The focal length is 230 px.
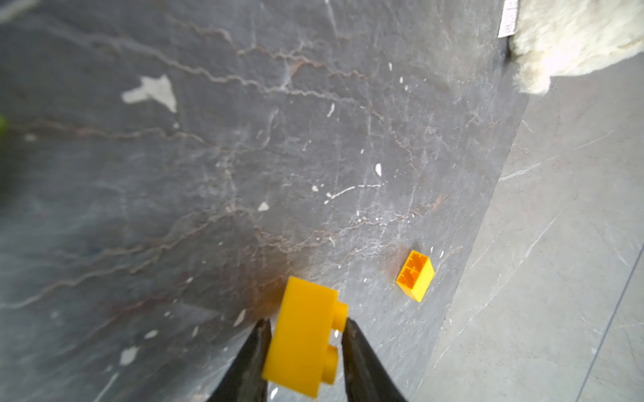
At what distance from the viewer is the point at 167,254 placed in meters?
0.065

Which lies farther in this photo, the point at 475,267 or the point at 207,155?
the point at 475,267

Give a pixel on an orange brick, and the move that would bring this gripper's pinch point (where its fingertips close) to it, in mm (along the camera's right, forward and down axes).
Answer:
(304, 334), offset (-3, -14, -6)

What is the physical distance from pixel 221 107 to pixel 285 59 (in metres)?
0.026

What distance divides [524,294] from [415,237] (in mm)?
388

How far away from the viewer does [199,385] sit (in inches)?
3.37

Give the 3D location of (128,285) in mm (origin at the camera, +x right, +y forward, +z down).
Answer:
(-49, 61, 21)

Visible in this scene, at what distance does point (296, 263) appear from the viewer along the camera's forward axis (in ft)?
0.338

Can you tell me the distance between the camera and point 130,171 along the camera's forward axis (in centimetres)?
5.5

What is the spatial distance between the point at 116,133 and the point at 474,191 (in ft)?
1.166

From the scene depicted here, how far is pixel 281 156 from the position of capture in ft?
0.269

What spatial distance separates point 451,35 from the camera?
142 mm

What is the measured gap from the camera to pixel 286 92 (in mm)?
76

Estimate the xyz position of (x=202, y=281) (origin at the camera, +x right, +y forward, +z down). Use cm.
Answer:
(-3.6, 7.4, 2.5)

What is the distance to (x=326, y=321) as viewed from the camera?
0.273ft

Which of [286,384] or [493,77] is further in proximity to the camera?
[493,77]

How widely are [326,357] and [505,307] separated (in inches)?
20.27
